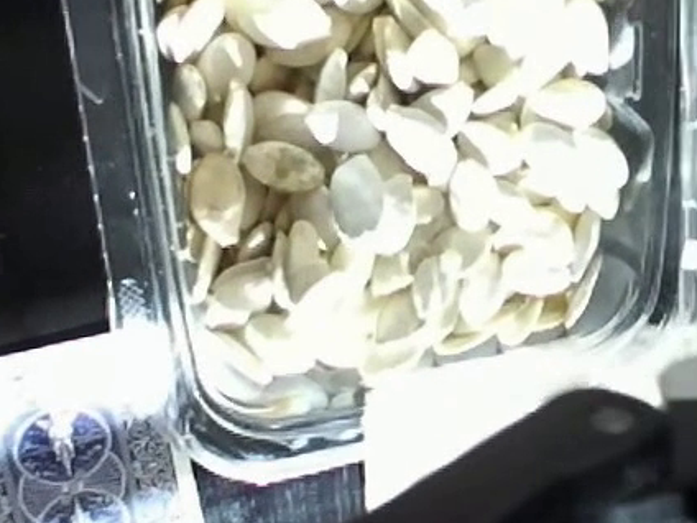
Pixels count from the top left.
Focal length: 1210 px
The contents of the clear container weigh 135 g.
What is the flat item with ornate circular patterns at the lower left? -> card
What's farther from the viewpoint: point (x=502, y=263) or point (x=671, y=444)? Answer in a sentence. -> Point (x=502, y=263) is further.
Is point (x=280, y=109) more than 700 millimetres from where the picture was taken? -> No.
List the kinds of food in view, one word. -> seeds
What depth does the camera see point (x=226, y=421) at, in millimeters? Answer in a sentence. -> Point (x=226, y=421) sits about 301 millimetres away.
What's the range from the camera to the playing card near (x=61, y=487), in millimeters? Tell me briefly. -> About 365 millimetres from the camera.
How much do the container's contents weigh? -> 135 g
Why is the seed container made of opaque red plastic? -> It isn't; it's clear and colorless.
